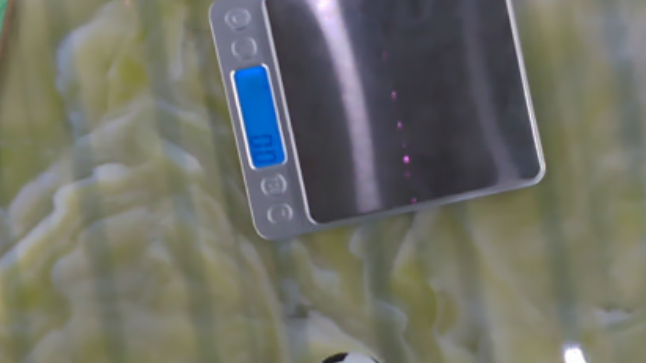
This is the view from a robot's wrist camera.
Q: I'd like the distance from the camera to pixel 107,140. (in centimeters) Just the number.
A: 32.0
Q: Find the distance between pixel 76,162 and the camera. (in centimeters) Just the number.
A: 32.0
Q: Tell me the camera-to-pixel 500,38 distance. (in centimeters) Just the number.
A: 29.9
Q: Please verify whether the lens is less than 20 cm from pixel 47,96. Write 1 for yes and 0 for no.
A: 0
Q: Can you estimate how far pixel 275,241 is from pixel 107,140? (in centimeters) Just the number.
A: 8.7
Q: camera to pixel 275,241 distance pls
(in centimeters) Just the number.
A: 31.6
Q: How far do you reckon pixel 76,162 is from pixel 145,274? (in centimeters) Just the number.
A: 5.8
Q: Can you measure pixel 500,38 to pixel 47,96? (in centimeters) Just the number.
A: 19.9
